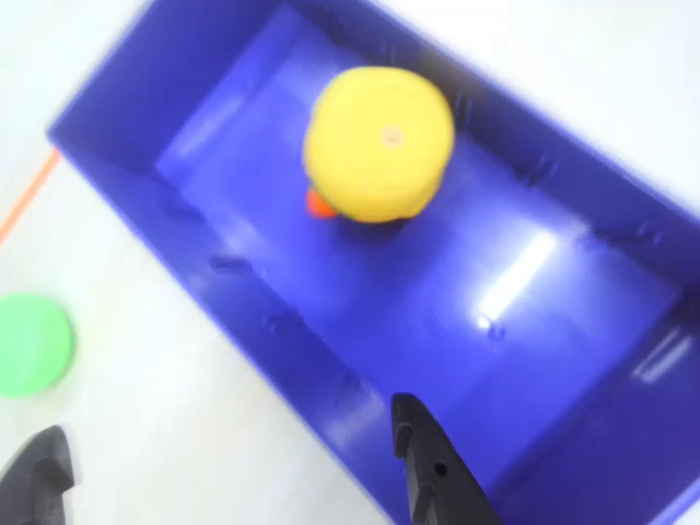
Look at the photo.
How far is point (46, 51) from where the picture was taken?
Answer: 0.301 meters.
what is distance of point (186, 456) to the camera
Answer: It's roughly 0.206 meters from the lens.
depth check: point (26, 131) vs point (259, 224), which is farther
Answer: The farther one is point (26, 131).
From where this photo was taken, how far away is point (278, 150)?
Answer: Maybe 0.223 meters.
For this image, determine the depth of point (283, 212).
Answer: Around 0.216 meters.
